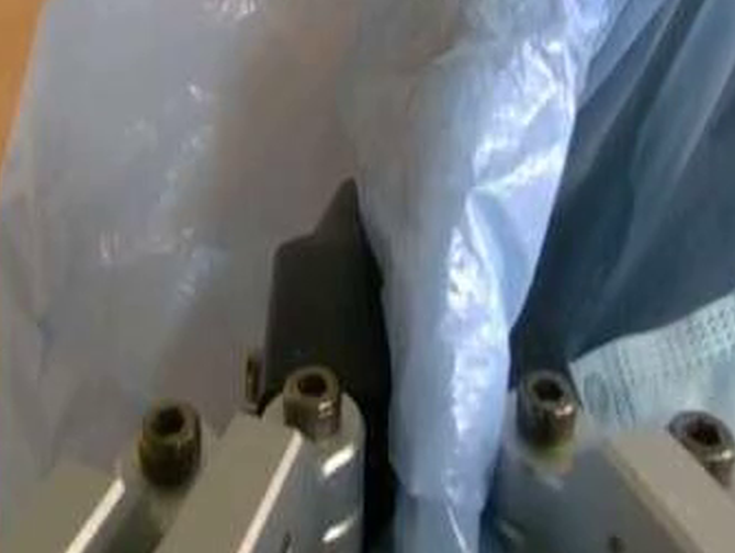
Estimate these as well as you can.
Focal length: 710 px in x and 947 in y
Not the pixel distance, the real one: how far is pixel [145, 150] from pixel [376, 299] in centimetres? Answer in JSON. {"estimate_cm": 6.9}
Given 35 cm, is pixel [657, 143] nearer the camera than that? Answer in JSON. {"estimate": true}
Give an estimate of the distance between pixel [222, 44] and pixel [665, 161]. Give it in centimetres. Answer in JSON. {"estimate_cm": 10.9}
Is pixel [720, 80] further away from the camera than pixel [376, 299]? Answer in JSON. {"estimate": true}
